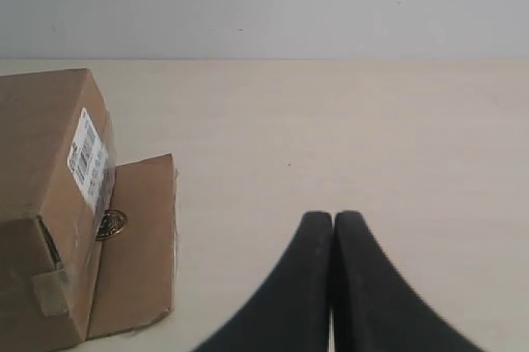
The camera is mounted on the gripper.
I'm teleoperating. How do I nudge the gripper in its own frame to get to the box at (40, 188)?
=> Left 15.5 centimeters, down 6.8 centimeters, forward 14.8 centimeters.
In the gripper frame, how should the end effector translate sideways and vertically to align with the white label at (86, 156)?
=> Left 16.5 centimeters, down 8.4 centimeters.
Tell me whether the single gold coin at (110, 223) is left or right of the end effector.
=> Left.
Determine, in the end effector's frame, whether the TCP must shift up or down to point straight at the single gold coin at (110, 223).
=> Down.
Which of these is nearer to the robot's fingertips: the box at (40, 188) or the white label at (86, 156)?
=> The box.
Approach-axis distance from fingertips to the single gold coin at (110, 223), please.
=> 24.1 centimeters.
